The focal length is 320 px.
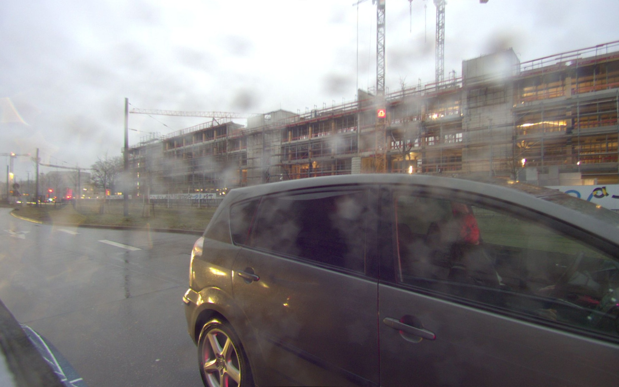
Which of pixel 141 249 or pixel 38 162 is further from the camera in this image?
pixel 38 162

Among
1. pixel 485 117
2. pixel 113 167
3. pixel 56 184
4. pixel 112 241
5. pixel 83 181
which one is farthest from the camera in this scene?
pixel 56 184

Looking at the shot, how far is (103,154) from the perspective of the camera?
99.4 ft

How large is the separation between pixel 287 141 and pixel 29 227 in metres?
50.7

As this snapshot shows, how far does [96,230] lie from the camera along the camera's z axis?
1477cm

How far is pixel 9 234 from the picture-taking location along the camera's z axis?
43.0 ft

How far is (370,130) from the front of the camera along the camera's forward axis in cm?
5168

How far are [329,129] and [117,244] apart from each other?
57.0 metres

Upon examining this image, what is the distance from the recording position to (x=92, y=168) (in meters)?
29.6

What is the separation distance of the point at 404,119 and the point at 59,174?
1953 inches

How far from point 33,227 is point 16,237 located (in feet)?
17.4

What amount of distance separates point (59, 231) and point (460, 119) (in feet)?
144

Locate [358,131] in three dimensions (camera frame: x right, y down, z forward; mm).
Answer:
(8843, -9871, 53232)

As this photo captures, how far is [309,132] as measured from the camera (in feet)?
199

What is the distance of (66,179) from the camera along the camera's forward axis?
3657 cm

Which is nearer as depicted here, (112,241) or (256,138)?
(112,241)

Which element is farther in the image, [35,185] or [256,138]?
[256,138]

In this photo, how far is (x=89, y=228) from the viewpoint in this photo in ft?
49.9

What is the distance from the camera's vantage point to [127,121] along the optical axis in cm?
2725

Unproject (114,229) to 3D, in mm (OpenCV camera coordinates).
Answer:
(-8482, 1625, 14366)

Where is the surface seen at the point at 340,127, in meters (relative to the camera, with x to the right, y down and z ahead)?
(7.17, -12.48, 64.00)

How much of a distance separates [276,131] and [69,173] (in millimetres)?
37450

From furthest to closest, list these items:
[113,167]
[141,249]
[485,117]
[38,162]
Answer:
[38,162] → [485,117] → [113,167] → [141,249]
